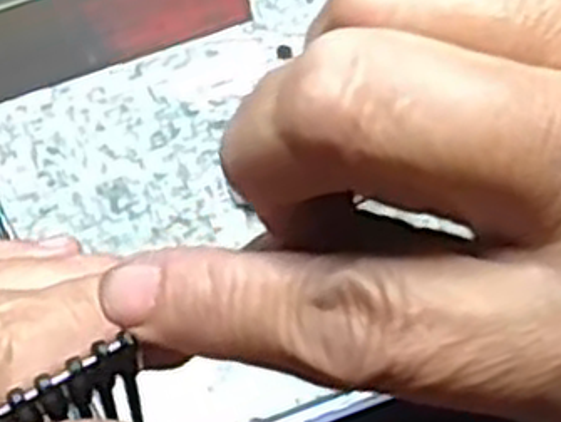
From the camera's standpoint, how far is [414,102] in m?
0.144

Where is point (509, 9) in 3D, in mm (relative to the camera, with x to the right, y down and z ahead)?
(29, -26, 154)

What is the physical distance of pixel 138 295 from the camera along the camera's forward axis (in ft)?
0.588

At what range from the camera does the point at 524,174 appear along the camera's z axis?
14.5cm

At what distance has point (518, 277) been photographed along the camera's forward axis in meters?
0.153

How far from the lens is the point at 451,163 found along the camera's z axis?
145 millimetres

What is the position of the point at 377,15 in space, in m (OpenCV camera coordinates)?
(0.013, -0.026, 0.156)

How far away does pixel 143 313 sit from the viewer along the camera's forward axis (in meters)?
0.178

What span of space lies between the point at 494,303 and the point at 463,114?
0.025 metres

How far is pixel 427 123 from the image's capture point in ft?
0.473

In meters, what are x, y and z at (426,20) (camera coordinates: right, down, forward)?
(0.019, -0.025, 0.155)

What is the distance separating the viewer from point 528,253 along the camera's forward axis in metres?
0.154

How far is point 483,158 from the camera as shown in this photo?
0.144 m

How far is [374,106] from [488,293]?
0.096 ft

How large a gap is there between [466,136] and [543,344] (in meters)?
0.028
